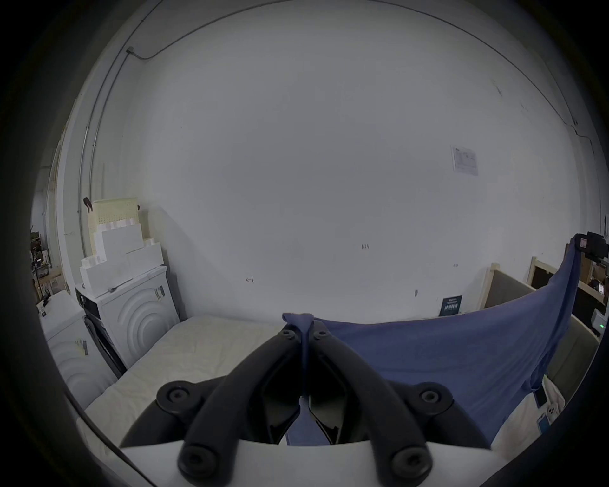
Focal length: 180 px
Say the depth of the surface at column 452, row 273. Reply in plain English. From where the picture was taken, the surface at column 452, row 273 is about 0.855 meters away.
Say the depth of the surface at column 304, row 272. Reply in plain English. From where the picture was taken, the surface at column 304, row 272 is about 0.960 meters away.
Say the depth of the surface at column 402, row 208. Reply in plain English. From where the picture was taken, the surface at column 402, row 208 is about 0.827 meters away.
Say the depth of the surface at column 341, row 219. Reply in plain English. From where the picture was taken, the surface at column 341, row 219 is about 0.879 meters away.
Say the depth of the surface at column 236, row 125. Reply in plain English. From where the picture was taken, the surface at column 236, row 125 is about 0.832 meters away.
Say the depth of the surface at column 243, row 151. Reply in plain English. From where the picture was taken, the surface at column 243, row 151 is about 0.862 meters away.
